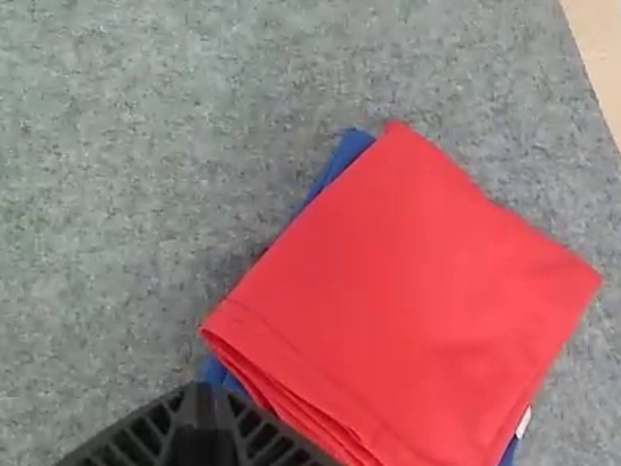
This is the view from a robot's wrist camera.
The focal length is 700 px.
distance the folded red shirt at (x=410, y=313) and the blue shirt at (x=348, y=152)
9.9 cm
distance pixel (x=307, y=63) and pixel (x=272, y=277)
15.1 cm
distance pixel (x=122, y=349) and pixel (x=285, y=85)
17.6 cm
